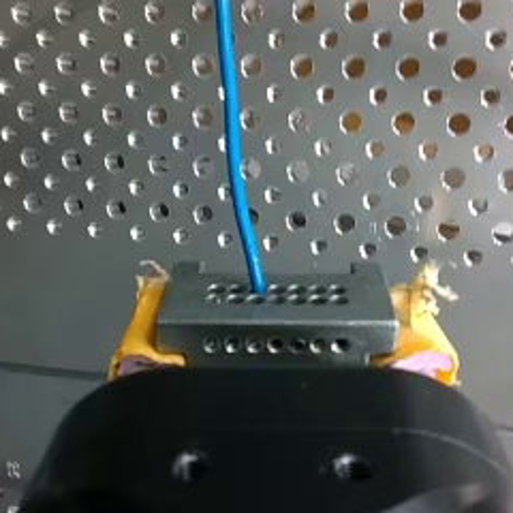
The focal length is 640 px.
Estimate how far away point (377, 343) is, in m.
0.113
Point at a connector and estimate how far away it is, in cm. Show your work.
Pixel: (272, 304)
Endpoints: (159, 313), (394, 313)
Size in the image = 394 − 159 = 235 px
Physical size ≈ 4.3 cm
Depth = focal length × physical size ÷ size in the image = 640 × 4.3 ÷ 235 = 11.7 cm
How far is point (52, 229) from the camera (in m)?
0.289
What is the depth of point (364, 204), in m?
0.252
